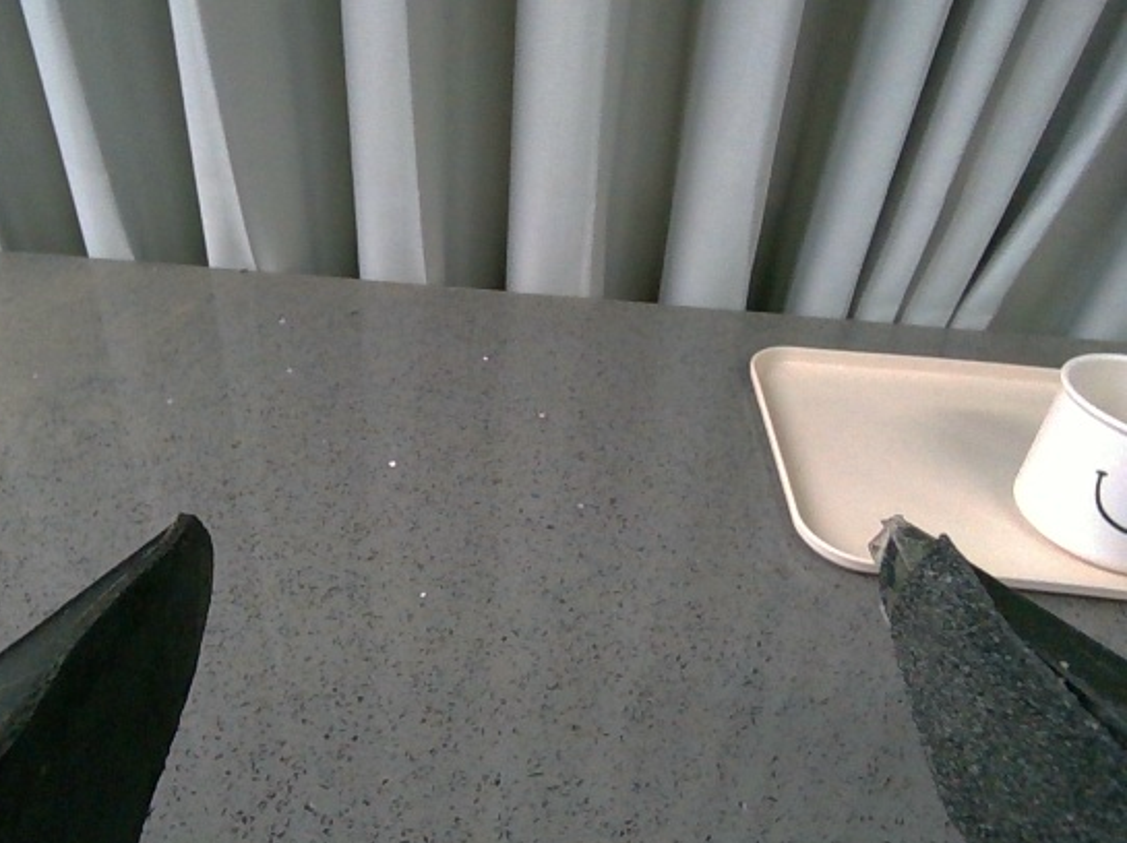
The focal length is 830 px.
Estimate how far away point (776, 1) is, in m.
0.534
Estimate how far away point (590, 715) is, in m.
0.348
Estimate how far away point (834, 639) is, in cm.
38.5
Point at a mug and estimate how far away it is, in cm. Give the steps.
Pixel: (1070, 486)
Opposite edges: (1070, 360), (1070, 550)
Span in pixels = 550 - 360 = 190 px
Physical span ~ 10.2 cm
Distance = focal length * physical span / span in pixels = 830 * 10.2 / 190 = 44.6 cm
